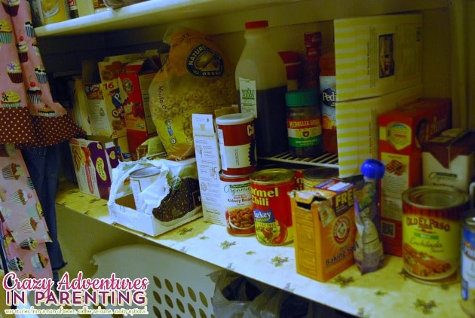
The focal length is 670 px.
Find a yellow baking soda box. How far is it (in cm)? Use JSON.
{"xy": [323, 228], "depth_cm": 90.6}
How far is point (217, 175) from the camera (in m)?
1.11
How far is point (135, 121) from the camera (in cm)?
133.9
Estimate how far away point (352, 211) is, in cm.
93.6
